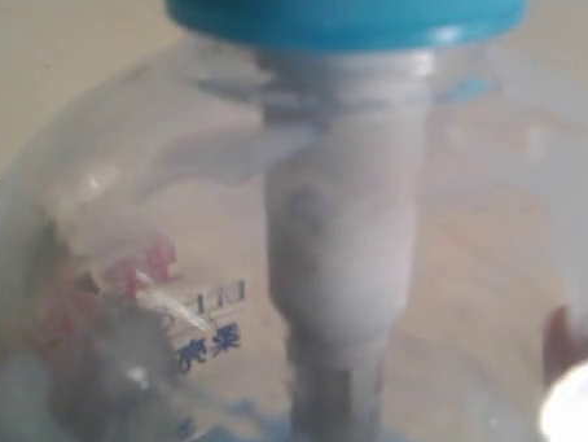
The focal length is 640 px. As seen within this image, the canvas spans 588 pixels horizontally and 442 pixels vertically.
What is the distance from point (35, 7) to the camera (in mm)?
397

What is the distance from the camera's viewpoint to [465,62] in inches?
16.83

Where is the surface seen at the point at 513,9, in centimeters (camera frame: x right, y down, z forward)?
(14.8, -14.2, 41.6)

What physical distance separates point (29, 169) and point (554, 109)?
332mm

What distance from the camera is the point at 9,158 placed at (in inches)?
11.71

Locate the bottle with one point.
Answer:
(336, 271)

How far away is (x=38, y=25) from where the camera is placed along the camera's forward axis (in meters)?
0.38

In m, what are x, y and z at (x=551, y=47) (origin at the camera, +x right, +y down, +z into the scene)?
(0.175, -0.118, 0.422)

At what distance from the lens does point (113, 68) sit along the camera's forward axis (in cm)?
37.7

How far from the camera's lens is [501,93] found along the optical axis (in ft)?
1.40

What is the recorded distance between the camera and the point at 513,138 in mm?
406

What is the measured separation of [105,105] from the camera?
34.9 cm

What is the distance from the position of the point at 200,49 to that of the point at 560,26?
0.24m
